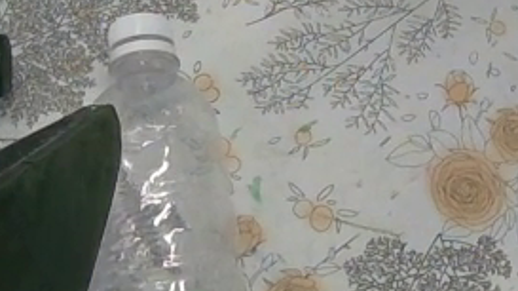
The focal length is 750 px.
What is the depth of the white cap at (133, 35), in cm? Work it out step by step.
Real size ~ 2.8 cm
Opposite edges: (109, 38), (171, 32)
Size in pixels = sqrt((171 - 109)**2 + (38 - 32)**2) = 62 px
Depth = focal length * real size / size in pixels = 750 * 2.8 / 62 = 33.9 cm
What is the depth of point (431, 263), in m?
0.362
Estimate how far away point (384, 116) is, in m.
0.391
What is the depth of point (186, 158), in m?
0.364
